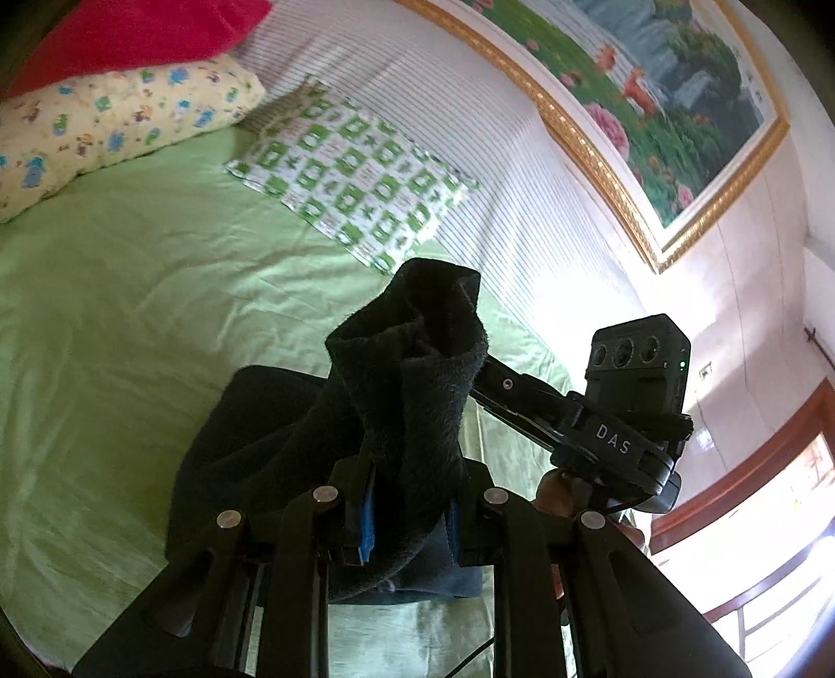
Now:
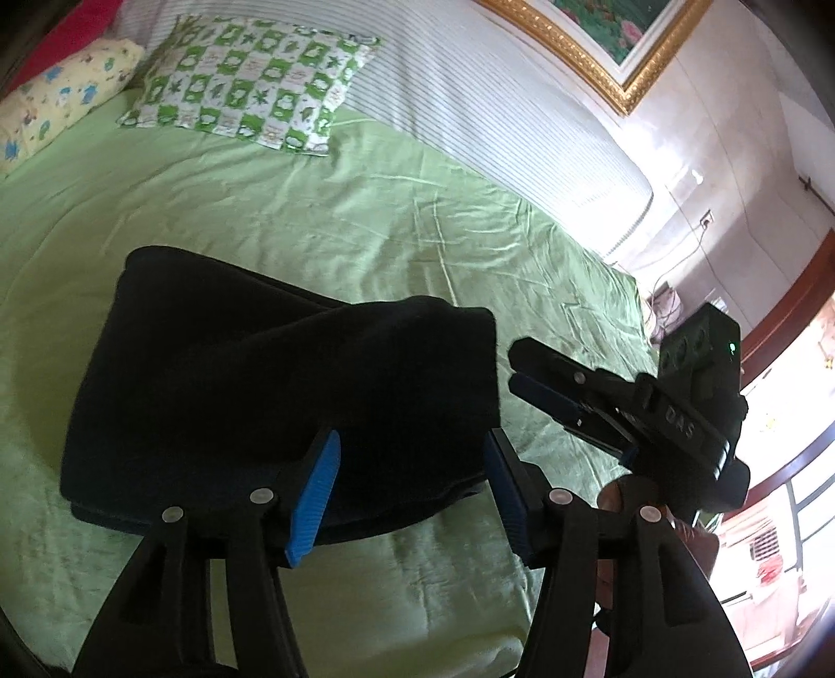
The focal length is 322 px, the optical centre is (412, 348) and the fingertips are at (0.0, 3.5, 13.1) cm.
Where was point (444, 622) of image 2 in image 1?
[438, 672]
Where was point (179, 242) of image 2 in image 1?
[290, 360]
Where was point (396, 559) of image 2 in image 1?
[417, 630]
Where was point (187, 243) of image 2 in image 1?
[296, 362]
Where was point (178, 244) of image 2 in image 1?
[289, 364]
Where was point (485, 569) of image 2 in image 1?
[470, 644]
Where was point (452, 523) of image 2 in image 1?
[455, 612]
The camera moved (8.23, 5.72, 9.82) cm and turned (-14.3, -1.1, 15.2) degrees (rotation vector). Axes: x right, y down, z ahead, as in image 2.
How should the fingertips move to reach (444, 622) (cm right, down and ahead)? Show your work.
Same point in image 1: (438, 672)
Lens distortion: too large to triangulate
Estimated depth ~ 15.6 cm
Right of the camera ~ 2.1 cm
Down from the camera ~ 18.4 cm
Offset = (right, down, depth) - fingertips = (2.1, 18.4, 15.6) - (0.0, 3.5, 13.1) = (2.1, 14.9, 2.5) cm
Between the fingers? no
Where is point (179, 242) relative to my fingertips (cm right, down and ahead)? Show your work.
Same point in image 1: (290, 360)
Lens distortion: too large to triangulate
Estimated depth ~ 22.3 cm
Right of the camera ~ -21.1 cm
Down from the camera ~ -9.6 cm
Offset = (right, down, depth) - fingertips = (-21.1, -9.6, 22.3) - (0.0, 3.5, 13.1) = (-21.1, -13.1, 9.2) cm
Between the fingers? no
